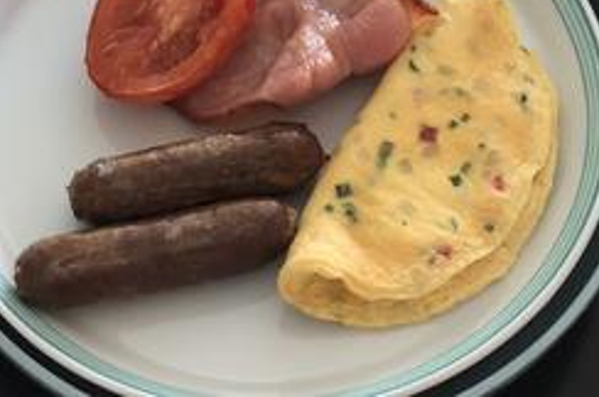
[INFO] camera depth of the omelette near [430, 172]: 62.6 centimetres.
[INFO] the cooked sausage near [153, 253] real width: 2.3 centimetres.
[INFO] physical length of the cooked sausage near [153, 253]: 9.5 centimetres.
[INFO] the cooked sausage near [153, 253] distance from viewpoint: 59.0 centimetres.
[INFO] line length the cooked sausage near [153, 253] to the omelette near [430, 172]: 10.4 centimetres.
